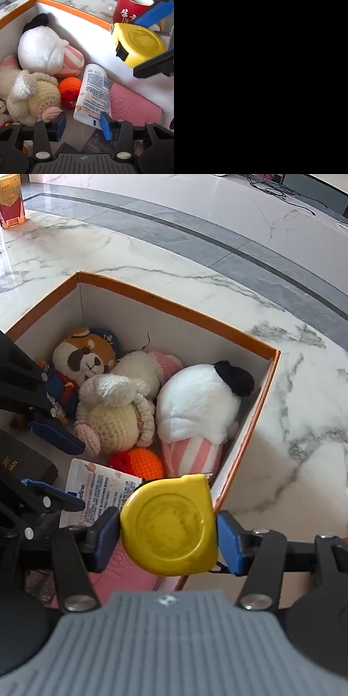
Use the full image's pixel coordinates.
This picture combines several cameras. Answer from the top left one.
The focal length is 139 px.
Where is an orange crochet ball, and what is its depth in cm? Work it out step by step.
Pixel: (69, 84)
Edges: (64, 106), (71, 76)
Size in the image = sqrt((71 - 64)^2 + (106 - 76)^2) = 31 px
Actual size: about 4.3 cm
Distance = focal length * actual size / size in the image = 139 * 4.3 / 31 = 19.3 cm
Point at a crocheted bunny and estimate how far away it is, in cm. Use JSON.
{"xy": [28, 92], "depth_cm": 13.3}
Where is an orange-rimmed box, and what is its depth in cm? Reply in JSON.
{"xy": [64, 6], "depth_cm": 15.9}
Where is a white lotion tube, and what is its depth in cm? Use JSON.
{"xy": [94, 93], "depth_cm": 16.6}
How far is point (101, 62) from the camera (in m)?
0.21
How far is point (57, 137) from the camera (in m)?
0.10
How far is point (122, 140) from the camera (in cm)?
7.5
